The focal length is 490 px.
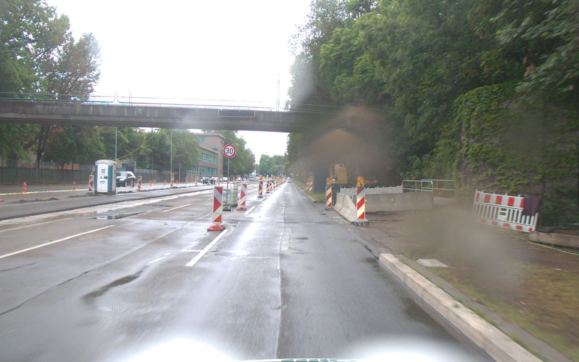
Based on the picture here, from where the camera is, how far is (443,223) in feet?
50.5

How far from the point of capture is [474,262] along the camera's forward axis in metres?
8.84

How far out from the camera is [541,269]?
26.5 ft

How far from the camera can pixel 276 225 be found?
15892mm

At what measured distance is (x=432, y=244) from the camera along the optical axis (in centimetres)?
1170

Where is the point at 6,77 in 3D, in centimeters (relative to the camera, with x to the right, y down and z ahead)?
(-2416, -807, 4086)

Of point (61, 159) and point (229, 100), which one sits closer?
point (229, 100)

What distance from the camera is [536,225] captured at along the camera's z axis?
13262 millimetres

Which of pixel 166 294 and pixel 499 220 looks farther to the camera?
pixel 499 220

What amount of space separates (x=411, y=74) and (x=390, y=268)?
32.3 feet

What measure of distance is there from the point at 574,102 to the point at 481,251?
587cm

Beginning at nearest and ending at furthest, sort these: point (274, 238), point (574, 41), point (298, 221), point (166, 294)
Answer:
point (166, 294) → point (574, 41) → point (274, 238) → point (298, 221)

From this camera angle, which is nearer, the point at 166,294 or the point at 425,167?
the point at 166,294

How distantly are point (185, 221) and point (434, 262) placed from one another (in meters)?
9.96

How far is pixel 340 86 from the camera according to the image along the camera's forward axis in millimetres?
41999

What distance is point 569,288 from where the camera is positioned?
6.58 meters

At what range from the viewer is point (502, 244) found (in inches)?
476

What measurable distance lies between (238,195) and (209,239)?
11.7 m

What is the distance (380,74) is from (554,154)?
6.72m

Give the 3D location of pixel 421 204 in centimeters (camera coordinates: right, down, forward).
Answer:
(558, 113, 2143)

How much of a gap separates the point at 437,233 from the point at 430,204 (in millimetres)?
8099

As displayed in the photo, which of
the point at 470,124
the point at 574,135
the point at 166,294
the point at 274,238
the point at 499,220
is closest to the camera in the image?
the point at 166,294

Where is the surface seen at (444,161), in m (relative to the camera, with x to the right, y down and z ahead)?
(7.66, -0.80, 24.78)
